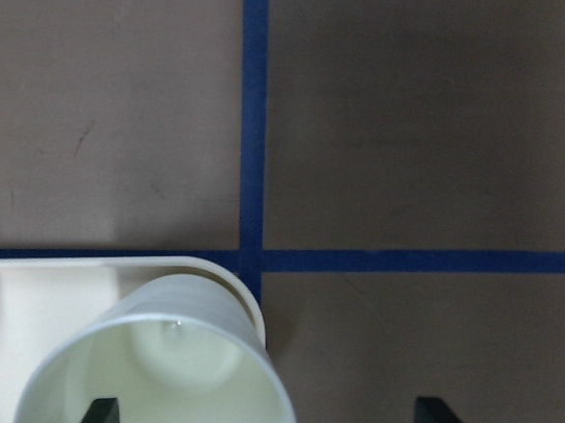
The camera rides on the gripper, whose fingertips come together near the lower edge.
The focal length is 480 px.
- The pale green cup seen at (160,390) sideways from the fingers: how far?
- 4.5 cm to the left
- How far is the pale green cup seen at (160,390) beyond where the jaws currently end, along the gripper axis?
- 5.1 cm
